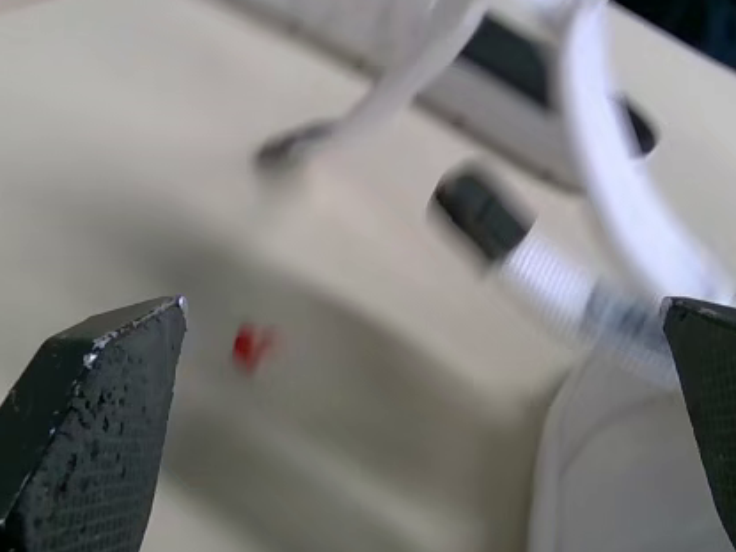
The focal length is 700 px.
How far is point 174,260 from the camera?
0.178 m

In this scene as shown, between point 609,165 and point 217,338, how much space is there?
0.311 ft

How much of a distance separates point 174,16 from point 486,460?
0.210m

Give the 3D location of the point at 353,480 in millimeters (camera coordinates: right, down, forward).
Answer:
(-3, 45, 154)

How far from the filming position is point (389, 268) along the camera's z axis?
0.216 metres

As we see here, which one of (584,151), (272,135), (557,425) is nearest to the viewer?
(584,151)

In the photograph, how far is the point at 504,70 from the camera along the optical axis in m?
0.311

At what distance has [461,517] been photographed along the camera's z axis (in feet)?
0.525

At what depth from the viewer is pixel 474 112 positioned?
30.8cm

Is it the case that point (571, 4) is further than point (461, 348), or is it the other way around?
point (461, 348)

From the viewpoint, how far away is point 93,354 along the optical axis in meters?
0.072

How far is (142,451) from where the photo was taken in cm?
8.3

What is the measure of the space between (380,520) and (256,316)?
0.191 feet

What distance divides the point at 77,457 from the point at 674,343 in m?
0.080

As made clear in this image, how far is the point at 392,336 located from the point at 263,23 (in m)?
0.179

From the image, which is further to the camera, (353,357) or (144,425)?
(353,357)

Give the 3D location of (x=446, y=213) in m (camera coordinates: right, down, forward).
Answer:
(0.014, -0.011, 0.128)

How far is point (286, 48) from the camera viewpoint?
11.72 inches

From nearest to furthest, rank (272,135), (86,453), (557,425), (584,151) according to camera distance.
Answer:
1. (86,453)
2. (584,151)
3. (557,425)
4. (272,135)

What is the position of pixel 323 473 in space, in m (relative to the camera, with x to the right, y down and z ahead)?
(-0.010, 0.043, 0.152)

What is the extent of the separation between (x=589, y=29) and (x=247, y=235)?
0.105 m

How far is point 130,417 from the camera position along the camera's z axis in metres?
0.079

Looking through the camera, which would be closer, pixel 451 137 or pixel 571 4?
pixel 571 4
